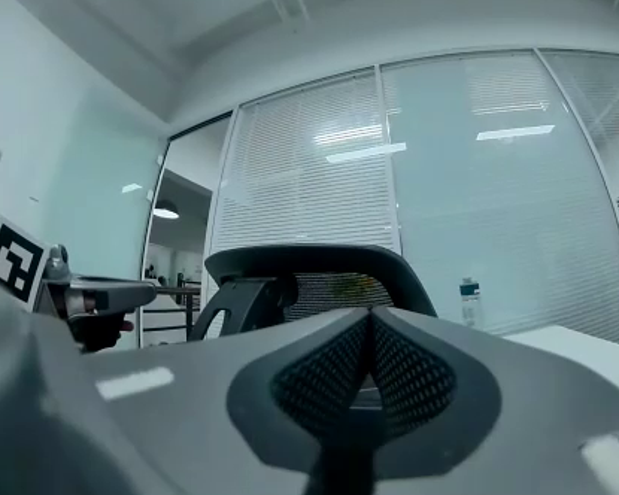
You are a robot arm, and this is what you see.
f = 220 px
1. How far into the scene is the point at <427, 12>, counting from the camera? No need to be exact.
roughly 93 cm
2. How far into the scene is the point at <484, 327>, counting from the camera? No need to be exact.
roughly 71 cm
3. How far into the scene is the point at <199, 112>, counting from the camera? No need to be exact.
roughly 179 cm
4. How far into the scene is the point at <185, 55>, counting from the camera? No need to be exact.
roughly 204 cm
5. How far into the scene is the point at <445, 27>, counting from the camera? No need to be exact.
roughly 86 cm
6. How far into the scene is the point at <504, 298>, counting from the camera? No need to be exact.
roughly 68 cm
